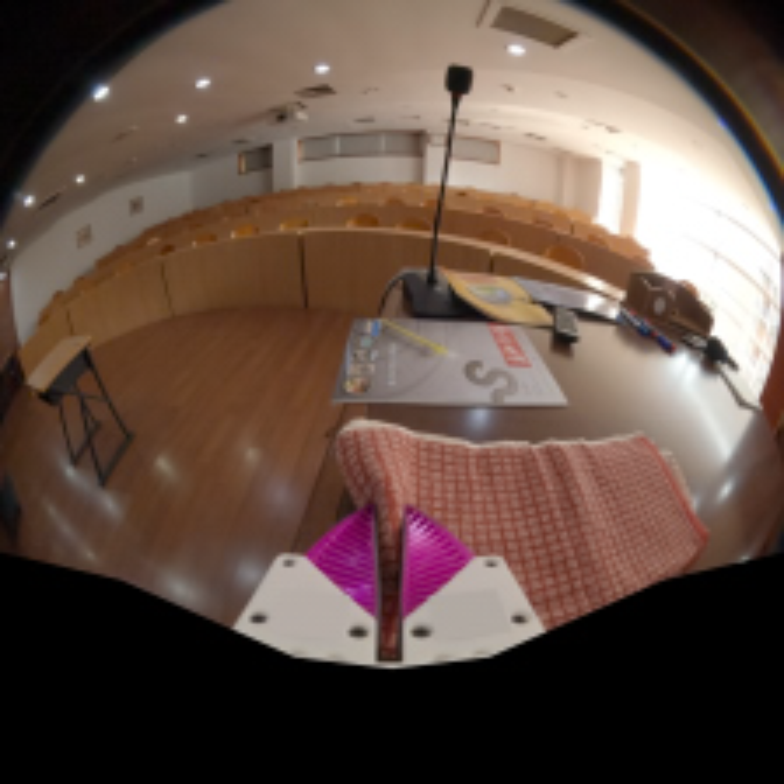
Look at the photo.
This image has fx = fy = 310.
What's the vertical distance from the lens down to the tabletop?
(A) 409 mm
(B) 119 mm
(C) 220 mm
(C)
